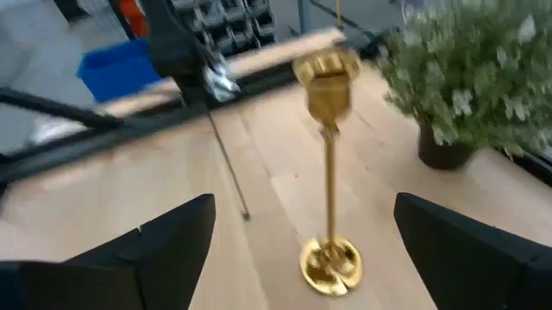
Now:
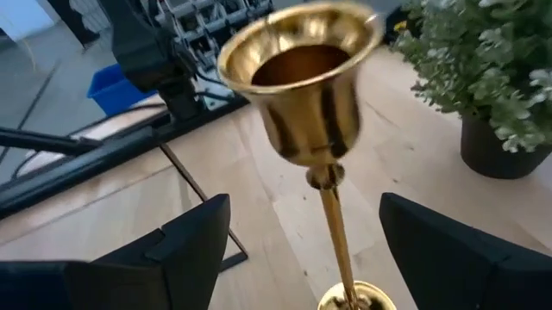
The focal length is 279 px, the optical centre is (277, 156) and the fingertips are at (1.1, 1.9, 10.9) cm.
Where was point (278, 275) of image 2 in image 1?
[273, 233]
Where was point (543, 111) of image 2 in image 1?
[462, 122]
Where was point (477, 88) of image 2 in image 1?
[424, 102]
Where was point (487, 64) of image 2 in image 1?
[430, 85]
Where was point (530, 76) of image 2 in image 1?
[455, 97]
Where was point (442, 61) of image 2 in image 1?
[405, 82]
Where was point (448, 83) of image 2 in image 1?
[409, 98]
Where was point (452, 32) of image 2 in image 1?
[413, 62]
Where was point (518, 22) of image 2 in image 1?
[450, 62]
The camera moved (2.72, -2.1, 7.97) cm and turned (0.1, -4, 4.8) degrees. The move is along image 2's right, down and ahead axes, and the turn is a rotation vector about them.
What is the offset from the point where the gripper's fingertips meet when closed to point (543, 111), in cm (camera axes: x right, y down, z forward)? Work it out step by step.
Same point in image 1: (462, 122)
Lens distortion: small
Without the rotation = (462, 122) rotated by (-0.1, 4, -4.8) degrees = (488, 104)
Disparity in x = 488 − 543 = -55 px
Pixels from centre = 488 − 277 = 211 px
Depth = (focal length × move right − pixels from centre × move ahead) ÷ disparity = (279 × 2.72 − 211 × 7.97) ÷ (-55) = (758.88 − 1681.67) ÷ (-55) = -922.79 ÷ (-55) = 16.8 cm
Right of the camera ≈ 16.3 cm
Down from the camera ≈ -2.7 cm
Offset = (right, down, depth) − fingertips = (16.3, -2.7, 16.8) − (1.1, 1.9, 10.9) = (15.2, -4.6, 5.9) cm
Between the fingers? no
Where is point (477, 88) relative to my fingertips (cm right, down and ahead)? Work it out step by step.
Same point in image 1: (424, 102)
Lens distortion: small
Without the rotation = (424, 102) rotated by (-0.1, 4, -4.8) degrees = (444, 87)
Disparity in x = 444 − 477 = -33 px
Pixels from centre = 444 − 277 = 167 px
Depth = (focal length × move right − pixels from centre × move ahead) ÷ disparity = (279 × 2.72 − 167 × 7.97) ÷ (-33) = (758.88 − 1330.99) ÷ (-33) = -572.11 ÷ (-33) = 17.3 cm
Right of the camera ≈ 12.6 cm
Down from the camera ≈ -4.3 cm
Offset = (right, down, depth) − fingertips = (12.6, -4.3, 17.3) − (1.1, 1.9, 10.9) = (11.5, -6.2, 6.4) cm
Between the fingers? no
